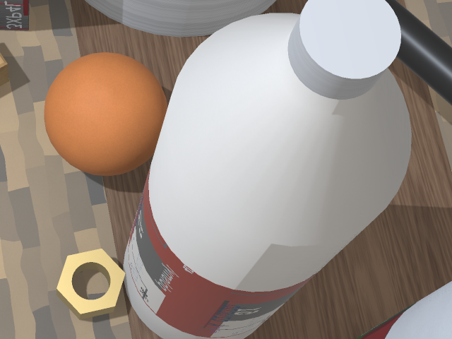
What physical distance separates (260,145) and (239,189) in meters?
0.021

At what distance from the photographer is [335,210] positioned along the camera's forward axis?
1.189 ft

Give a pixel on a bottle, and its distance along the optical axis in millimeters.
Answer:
[267,166], 349 millimeters

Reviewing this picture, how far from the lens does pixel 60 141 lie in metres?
0.567

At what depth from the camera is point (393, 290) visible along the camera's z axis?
24.29 inches

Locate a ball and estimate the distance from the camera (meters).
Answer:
[105, 114], 0.554 meters

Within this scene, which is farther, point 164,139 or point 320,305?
point 320,305

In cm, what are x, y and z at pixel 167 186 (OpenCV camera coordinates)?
(-2.1, 0.6, 40.0)

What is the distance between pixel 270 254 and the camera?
38.5 centimetres

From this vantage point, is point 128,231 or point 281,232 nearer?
point 281,232

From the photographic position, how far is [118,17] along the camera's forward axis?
636 millimetres

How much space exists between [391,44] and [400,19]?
24.3cm

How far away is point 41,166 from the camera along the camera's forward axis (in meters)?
0.608

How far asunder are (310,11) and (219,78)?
0.184 ft

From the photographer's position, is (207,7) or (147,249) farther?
(207,7)

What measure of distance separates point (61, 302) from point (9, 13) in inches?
6.46

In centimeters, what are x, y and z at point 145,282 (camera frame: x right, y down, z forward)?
(-3.9, 5.4, 52.3)

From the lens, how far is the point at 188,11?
61.1 cm

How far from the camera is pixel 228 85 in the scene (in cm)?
35.2
